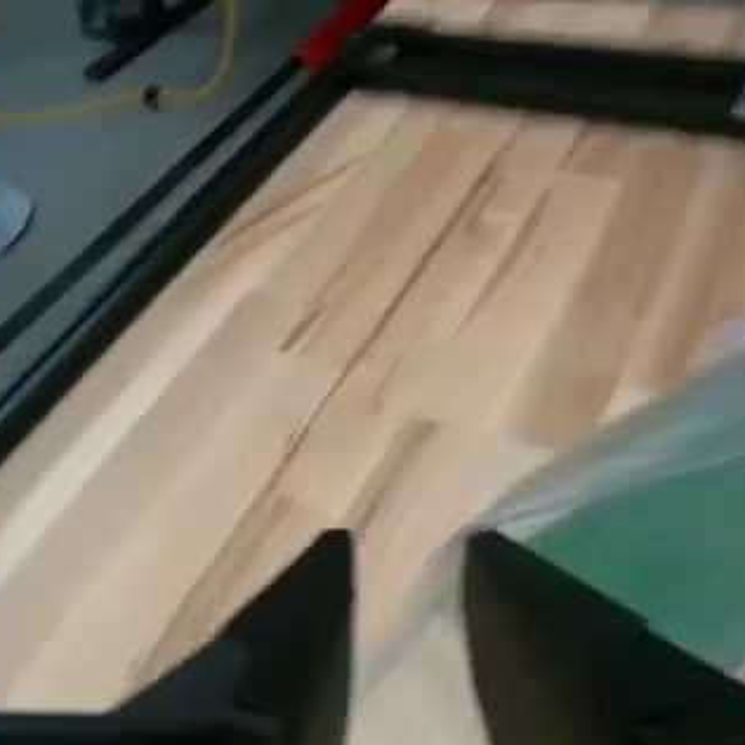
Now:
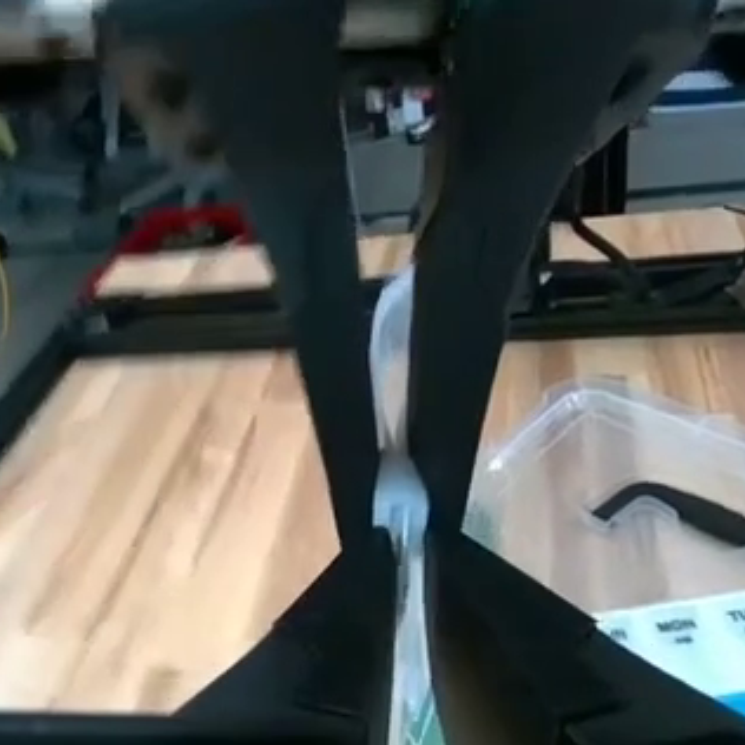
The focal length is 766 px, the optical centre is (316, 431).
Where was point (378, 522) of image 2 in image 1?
moved
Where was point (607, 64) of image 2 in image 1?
moved
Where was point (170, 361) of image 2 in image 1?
[456, 110]
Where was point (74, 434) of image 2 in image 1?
[343, 167]
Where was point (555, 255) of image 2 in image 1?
out of view
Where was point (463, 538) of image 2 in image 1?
on the gripper
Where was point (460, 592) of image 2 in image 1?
on the gripper
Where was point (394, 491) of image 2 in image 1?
moved
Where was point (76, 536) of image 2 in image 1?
[339, 270]
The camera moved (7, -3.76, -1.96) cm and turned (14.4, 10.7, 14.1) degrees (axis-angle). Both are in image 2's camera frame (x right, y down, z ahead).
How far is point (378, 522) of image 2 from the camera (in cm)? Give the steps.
Same point in image 1: it moved, so can't triangulate
Estimated depth: about 10.9 cm
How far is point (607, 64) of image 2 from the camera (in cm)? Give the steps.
Same point in image 1: it moved, so can't triangulate
Estimated depth: about 9.0 cm
